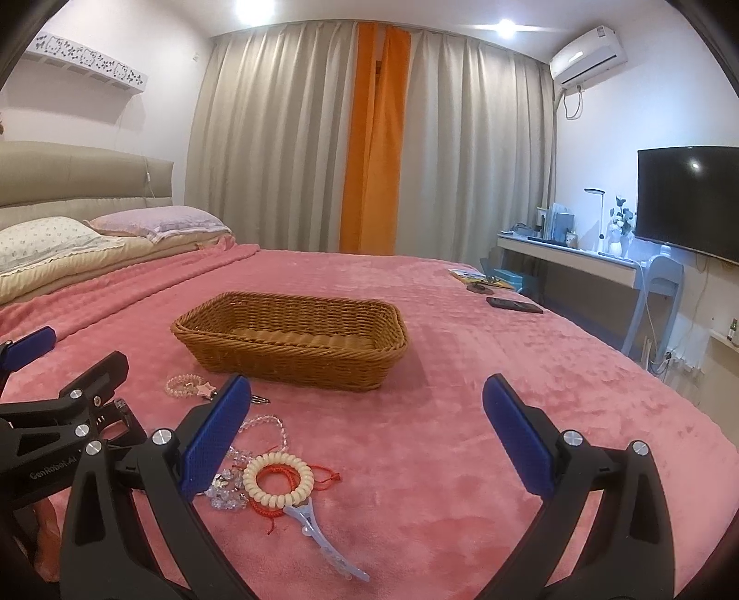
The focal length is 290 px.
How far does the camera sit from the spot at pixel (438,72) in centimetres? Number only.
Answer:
178
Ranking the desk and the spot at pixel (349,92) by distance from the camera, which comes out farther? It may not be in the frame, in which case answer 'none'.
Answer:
spot at pixel (349,92)
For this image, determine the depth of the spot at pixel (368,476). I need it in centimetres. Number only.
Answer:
19
